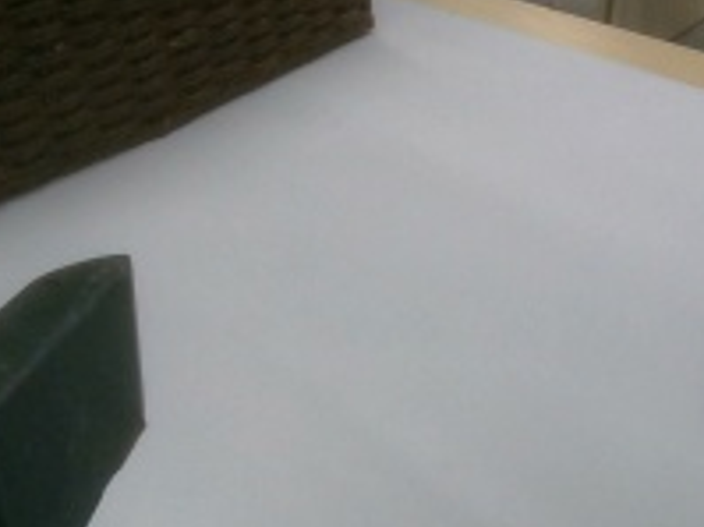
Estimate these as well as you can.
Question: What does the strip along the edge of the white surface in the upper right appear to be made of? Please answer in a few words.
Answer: Light-coloured wood

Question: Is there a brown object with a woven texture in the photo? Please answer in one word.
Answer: Yes

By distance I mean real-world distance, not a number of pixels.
Question: Next, the distance between the point at (x=525, y=472) and the point at (x=585, y=54).
Answer: 32.6 cm.

Question: The point at (x=585, y=54) and the point at (x=695, y=277): which is further from the camera?
Answer: The point at (x=585, y=54).

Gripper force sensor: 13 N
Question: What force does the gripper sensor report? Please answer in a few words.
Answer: 13 N

Question: Depth to the bare white table at (x=461, y=224), please.
Answer: 35.7 cm.

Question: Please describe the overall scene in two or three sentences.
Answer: A largely empty white surface with a pale edge fills most of the view. A dark brown woven object stands at the upper left, and a dark green, angular piece, probably part of the gripper, enters from the lower left. The image is somewhat blurry.

